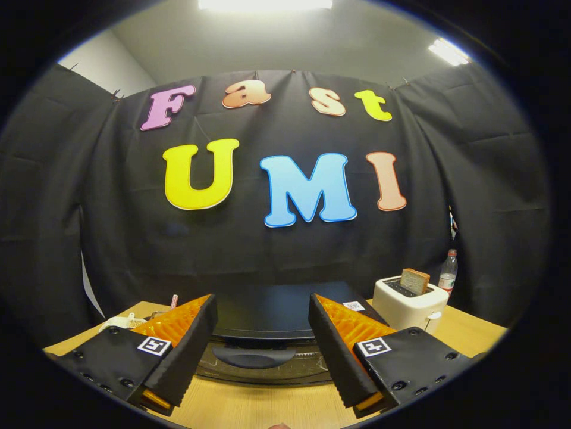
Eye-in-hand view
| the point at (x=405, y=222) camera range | 76.0 cm. |
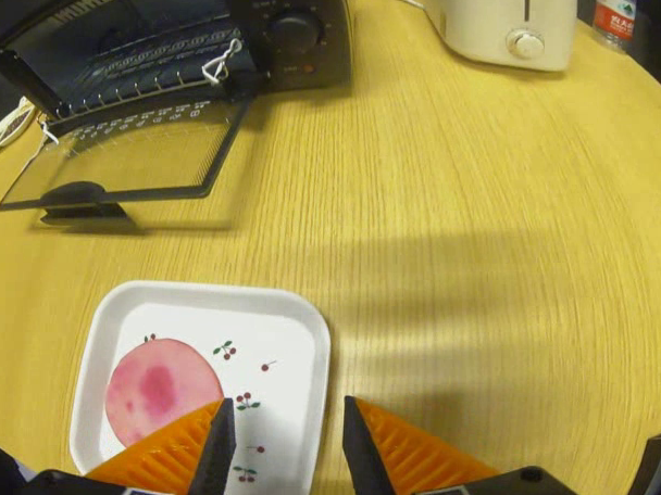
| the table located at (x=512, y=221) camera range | 19.2 cm. |
